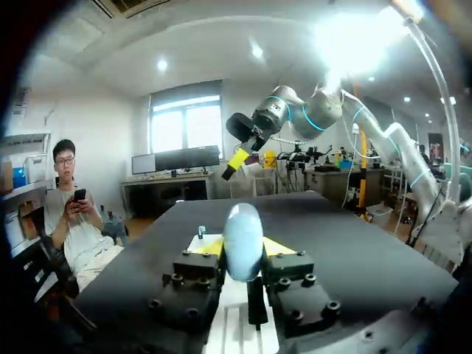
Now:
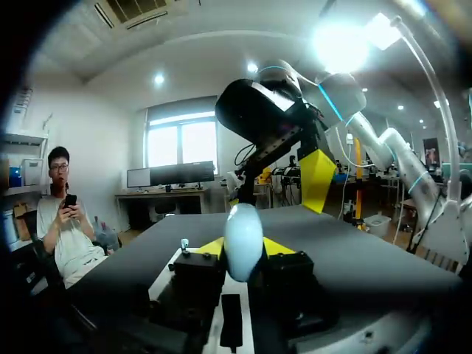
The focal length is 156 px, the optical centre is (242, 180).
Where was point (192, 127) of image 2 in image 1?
[197, 111]
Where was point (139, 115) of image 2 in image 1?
[142, 101]
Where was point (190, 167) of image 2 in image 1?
[195, 152]
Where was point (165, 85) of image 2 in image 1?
[168, 71]
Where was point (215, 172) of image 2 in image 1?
[220, 157]
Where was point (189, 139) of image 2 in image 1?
[193, 123]
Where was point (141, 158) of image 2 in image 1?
[146, 144]
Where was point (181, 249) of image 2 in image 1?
[197, 236]
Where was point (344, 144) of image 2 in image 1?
[350, 133]
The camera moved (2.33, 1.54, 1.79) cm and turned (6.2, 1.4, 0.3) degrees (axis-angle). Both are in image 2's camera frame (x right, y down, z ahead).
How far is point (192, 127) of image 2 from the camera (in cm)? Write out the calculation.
Match in image 1: (197, 111)
Lens distortion: too large to triangulate
Depth ≈ 280.3 cm
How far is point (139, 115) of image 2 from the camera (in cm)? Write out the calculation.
Match in image 1: (142, 101)
Lens distortion: too large to triangulate
Depth ≈ 256.8 cm
